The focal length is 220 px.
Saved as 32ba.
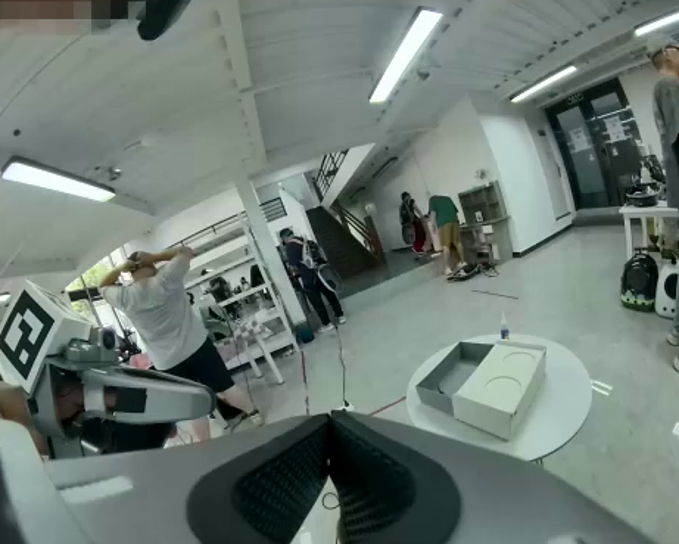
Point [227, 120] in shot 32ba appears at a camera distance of eight feet.
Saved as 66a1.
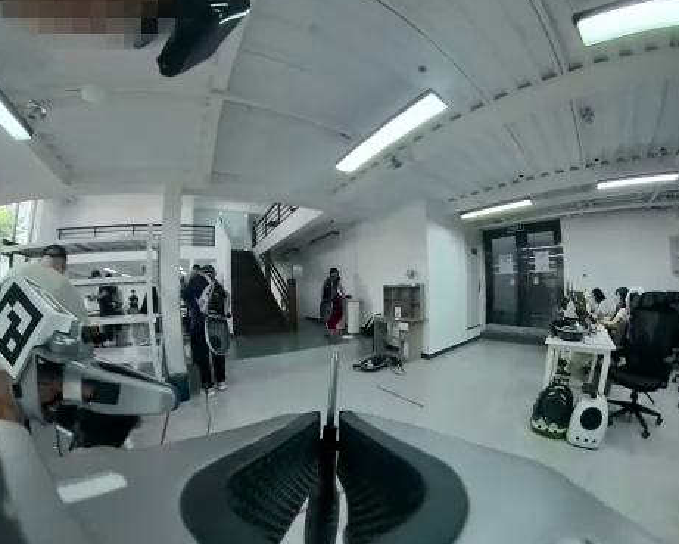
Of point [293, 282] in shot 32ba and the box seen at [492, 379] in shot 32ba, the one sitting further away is point [293, 282] in shot 32ba.
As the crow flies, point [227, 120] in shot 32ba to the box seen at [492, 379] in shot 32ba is eleven feet.
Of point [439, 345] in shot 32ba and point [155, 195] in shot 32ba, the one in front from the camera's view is point [439, 345] in shot 32ba.
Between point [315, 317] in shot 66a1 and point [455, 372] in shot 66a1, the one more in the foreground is point [455, 372] in shot 66a1.
